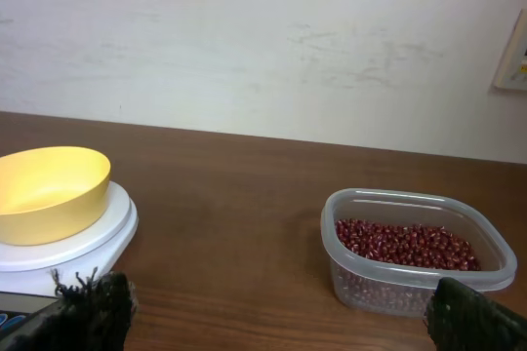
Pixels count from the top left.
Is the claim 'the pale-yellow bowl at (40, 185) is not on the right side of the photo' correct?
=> yes
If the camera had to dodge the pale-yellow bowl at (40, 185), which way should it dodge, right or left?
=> right
